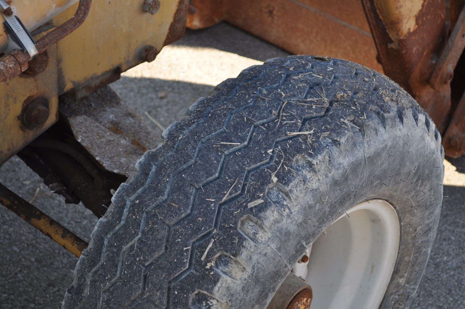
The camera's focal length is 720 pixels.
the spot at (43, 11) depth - 114.5 cm
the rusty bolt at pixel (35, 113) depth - 127.6 cm
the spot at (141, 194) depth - 113.4 cm
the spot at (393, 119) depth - 126.5 cm
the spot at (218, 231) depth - 109.2 cm
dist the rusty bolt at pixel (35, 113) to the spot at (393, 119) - 63.4 cm
